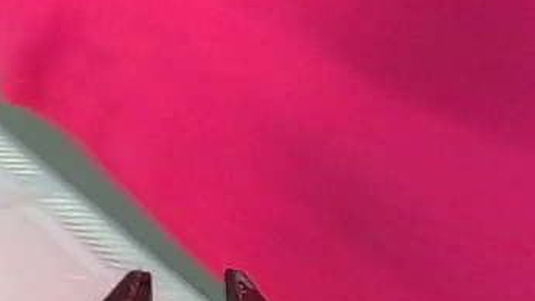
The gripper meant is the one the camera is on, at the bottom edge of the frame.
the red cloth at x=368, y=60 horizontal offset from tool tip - right by 5.2 cm
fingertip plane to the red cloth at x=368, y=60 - 6.4 cm
